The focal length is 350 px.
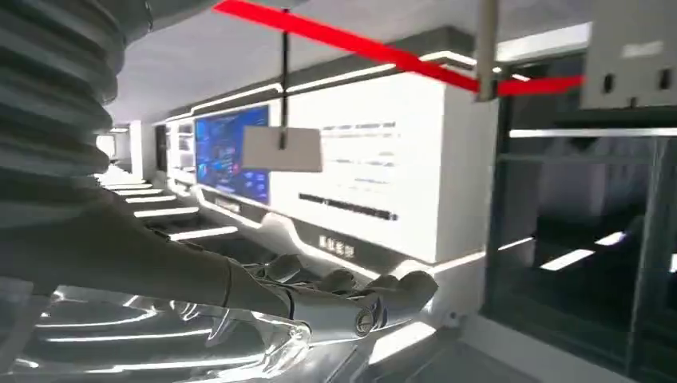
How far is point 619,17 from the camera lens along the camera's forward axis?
2.679 ft

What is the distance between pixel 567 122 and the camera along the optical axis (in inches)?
34.34

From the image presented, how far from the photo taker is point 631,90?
0.801 metres

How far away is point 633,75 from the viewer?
2.628 ft

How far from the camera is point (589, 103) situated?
0.847 meters

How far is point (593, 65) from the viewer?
2.775 ft

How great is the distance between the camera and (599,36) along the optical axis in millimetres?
837

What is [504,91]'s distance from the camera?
4.115ft

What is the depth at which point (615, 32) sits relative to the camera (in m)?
0.820
